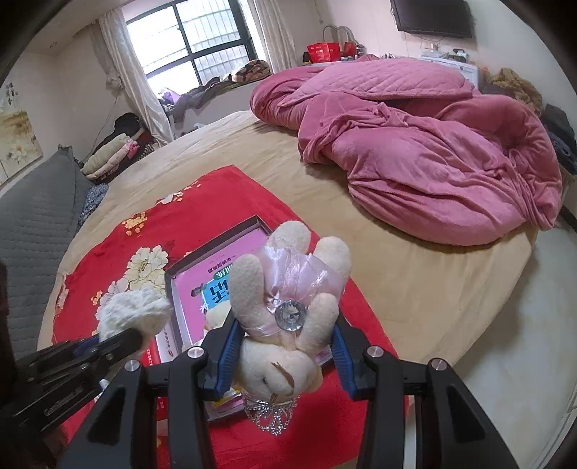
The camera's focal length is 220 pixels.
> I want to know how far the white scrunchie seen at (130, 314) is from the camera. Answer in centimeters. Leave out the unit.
14.3
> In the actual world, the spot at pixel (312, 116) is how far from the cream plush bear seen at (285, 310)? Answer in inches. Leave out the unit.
25.0
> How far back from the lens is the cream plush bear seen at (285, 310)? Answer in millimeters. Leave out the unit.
102
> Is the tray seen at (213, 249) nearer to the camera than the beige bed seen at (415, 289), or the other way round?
beige bed
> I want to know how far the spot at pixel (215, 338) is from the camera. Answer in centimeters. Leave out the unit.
8.8
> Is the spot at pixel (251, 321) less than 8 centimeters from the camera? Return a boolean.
false
